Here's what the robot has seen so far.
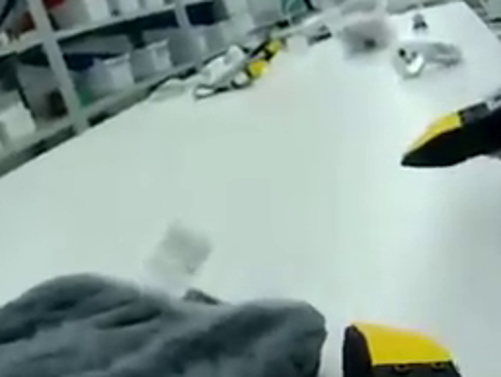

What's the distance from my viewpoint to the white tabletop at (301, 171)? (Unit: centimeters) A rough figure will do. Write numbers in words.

Forty-five centimetres.

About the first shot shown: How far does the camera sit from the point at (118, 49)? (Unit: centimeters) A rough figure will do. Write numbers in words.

Three hundred fifty-two centimetres.

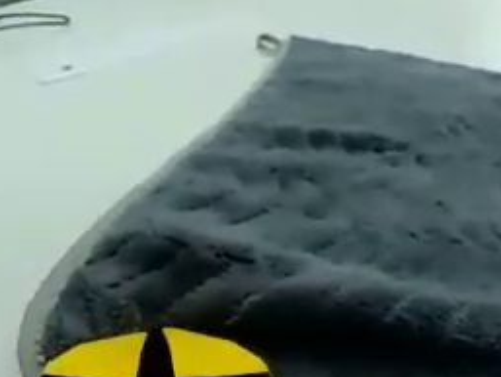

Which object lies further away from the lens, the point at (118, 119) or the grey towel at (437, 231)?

The point at (118, 119).

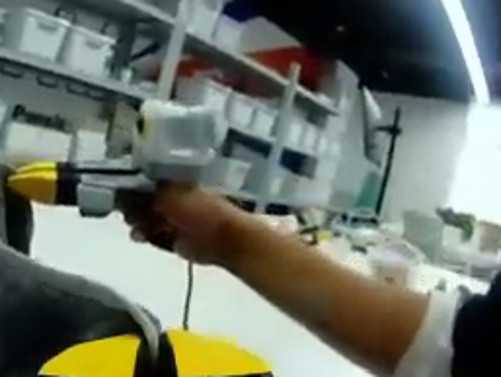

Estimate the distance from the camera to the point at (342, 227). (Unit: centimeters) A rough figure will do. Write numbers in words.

One hundred eighty-three centimetres.

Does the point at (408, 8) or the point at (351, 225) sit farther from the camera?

The point at (408, 8).

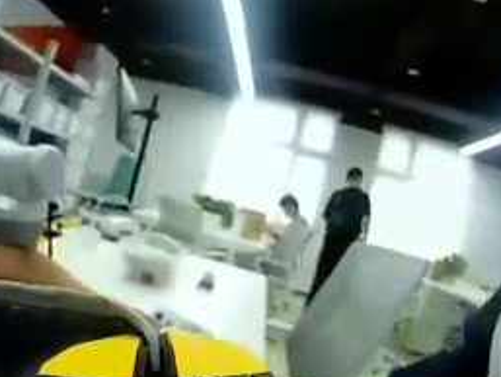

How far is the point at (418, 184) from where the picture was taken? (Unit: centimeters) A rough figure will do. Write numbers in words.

Five hundred sixty-six centimetres.

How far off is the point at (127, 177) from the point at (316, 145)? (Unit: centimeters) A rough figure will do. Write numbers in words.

Four hundred six centimetres.

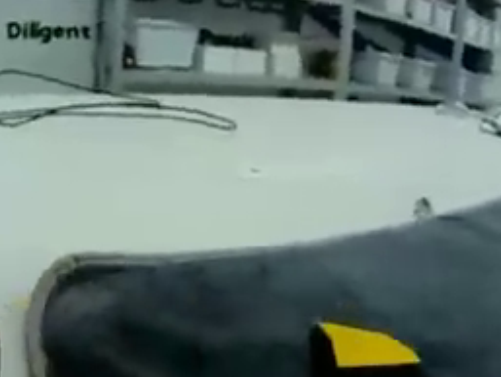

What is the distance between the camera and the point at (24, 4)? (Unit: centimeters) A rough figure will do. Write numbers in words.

Two hundred four centimetres.

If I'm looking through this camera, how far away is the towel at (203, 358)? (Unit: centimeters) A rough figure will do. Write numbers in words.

Eighteen centimetres.

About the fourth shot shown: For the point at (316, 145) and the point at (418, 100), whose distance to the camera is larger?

The point at (316, 145).

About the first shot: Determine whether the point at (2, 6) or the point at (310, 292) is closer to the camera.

The point at (310, 292).

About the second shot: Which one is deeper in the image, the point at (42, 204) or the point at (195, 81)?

The point at (195, 81).

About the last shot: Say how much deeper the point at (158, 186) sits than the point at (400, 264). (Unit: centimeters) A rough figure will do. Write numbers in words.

Ten centimetres.

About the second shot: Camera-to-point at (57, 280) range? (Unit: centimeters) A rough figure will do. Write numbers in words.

Fourteen centimetres.

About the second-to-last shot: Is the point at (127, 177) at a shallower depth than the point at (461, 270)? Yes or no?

Yes.

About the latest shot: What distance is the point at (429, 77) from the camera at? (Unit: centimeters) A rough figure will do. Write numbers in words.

Three hundred thirty-eight centimetres.

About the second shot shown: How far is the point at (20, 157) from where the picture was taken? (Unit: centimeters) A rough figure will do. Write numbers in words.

Twenty-two centimetres.

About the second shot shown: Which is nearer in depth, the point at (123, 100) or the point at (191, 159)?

The point at (191, 159).

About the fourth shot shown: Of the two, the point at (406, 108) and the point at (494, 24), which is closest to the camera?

The point at (494, 24).

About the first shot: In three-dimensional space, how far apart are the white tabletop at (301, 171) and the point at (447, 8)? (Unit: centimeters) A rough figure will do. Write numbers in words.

One hundred thirty-five centimetres.

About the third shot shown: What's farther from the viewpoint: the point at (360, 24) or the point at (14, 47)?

The point at (360, 24).

